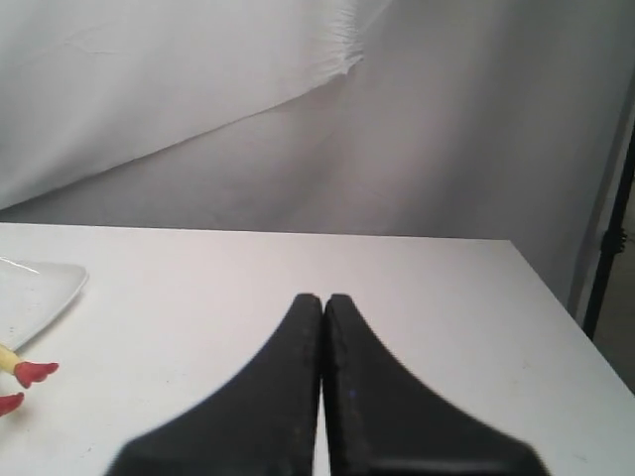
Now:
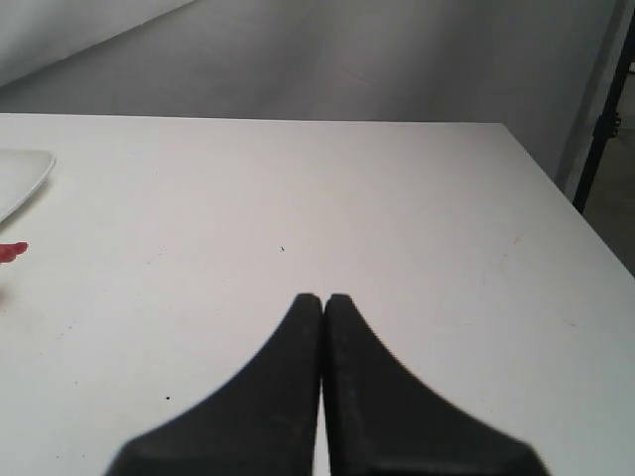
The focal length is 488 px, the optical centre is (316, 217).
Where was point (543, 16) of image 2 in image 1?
[544, 140]
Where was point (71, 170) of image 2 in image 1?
[102, 283]
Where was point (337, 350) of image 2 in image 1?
on the gripper
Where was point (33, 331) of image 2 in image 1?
[55, 454]
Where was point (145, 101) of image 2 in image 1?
[173, 209]
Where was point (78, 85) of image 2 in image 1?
[113, 195]
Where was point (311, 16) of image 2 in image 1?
[329, 138]
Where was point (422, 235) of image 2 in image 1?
[433, 359]
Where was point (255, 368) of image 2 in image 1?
on the gripper
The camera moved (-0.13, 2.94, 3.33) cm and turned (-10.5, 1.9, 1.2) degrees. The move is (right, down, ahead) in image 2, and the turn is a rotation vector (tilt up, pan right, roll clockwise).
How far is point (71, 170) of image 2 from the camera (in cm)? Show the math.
Match in image 1: (102, 283)
Lens distortion: small
With the camera's turn undone = (102, 283) rotated by (10.5, -1.9, -1.2) degrees = (85, 198)
Shift in y = 198 - 170 = 28 px
Pixels from centre = 198 - 217 = -19 px
Depth = (focal length * move down - pixels from centre * move ahead) / shift = (488 * 2.94 - (-19) * 3.33) / 28 = (1434.72 - (-63.27)) / 28 = 1497.99 / 28 = 53.5 cm
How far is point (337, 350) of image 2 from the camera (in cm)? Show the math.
Match in image 1: it moves with the camera, so can't triangulate
Depth ≈ 8.9 cm
